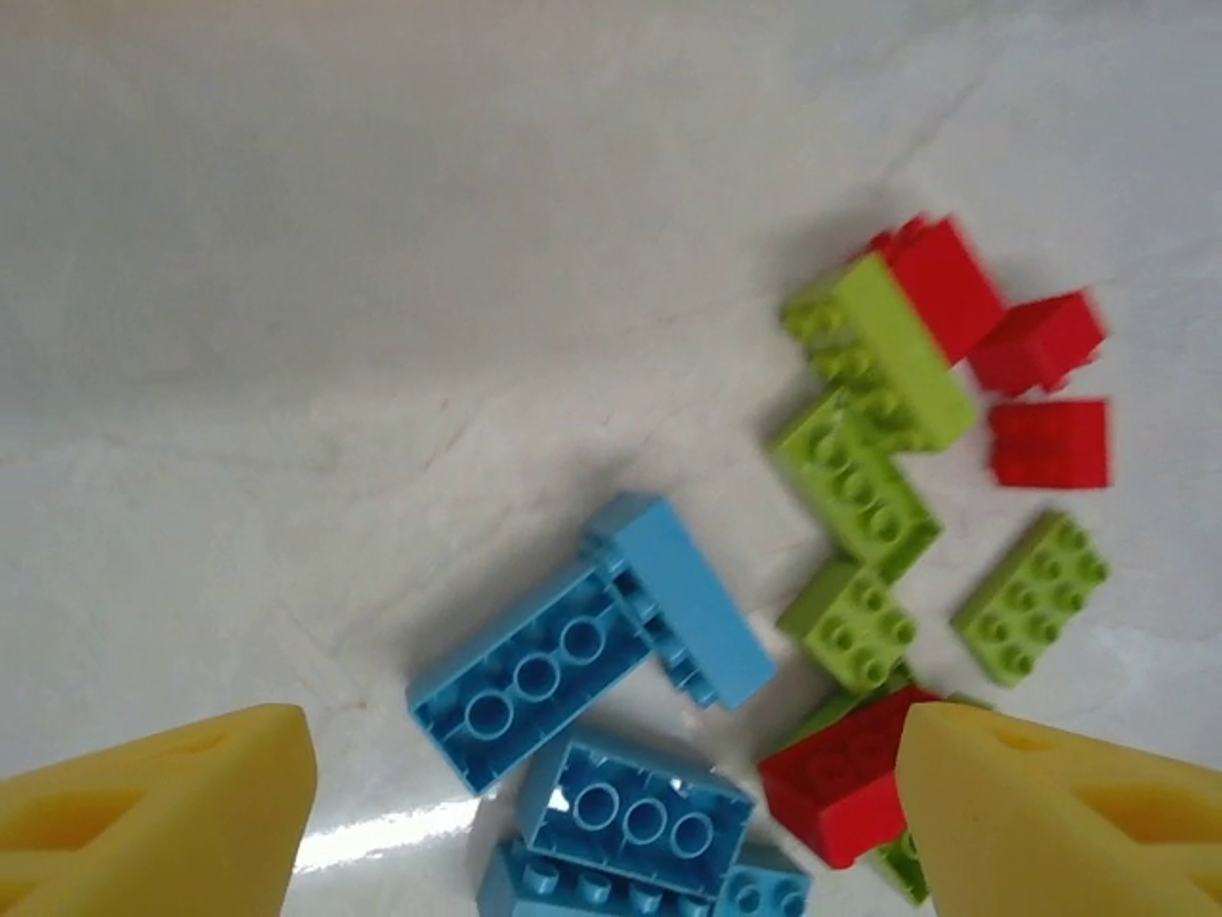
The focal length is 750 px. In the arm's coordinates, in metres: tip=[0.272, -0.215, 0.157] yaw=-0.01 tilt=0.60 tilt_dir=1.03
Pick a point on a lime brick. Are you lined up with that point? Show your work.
Lime brick: at (1041, 583)
Spot straight below the gripper: (452, 606)
Offset right in the picture: about 0.212 m
Offset up in the picture: about -0.001 m
Picture right, in the arm's axes = (cos(yaw), sin(yaw)) = (cos(-0.01), sin(-0.01)) = (1.000, -0.010)
Picture up, in the arm's axes = (-sin(yaw), cos(yaw)) = (0.010, 1.000)
Move = offset right * picture right + offset up * picture up = 0.212 * (1.000, -0.010) + (-0.001) * (0.010, 1.000) = (0.212, -0.003) m
Goal = tip + move = (0.272, -0.215) + (0.212, -0.003) = (0.484, -0.218) m
Distance to move = sqrt(0.212^2 + (-0.003)^2) = 0.212 m
Lined up (within 0.02 m)? 0.212 >= 0.02, so no
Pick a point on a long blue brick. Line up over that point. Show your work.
Long blue brick: at (527, 673)
Spot straight below the gripper: (452, 606)
Offset right in the picture: about 0.018 m
Offset up in the picture: about -0.017 m
Picture right, in the arm's axes = (cos(yaw), sin(yaw)) = (cos(-0.01), sin(-0.01)) = (1.000, -0.010)
Picture up, in the arm's axes = (-sin(yaw), cos(yaw)) = (0.010, 1.000)
Move = offset right * picture right + offset up * picture up = 0.018 * (1.000, -0.010) + (-0.017) * (0.010, 1.000) = (0.018, -0.017) m
Goal = tip + move = (0.272, -0.215) + (0.018, -0.017) = (0.290, -0.232) m
Distance to move = sqrt(0.018^2 + (-0.017)^2) = 0.025 m
Lined up already (within 0.02 m)? 0.025 >= 0.02, so no
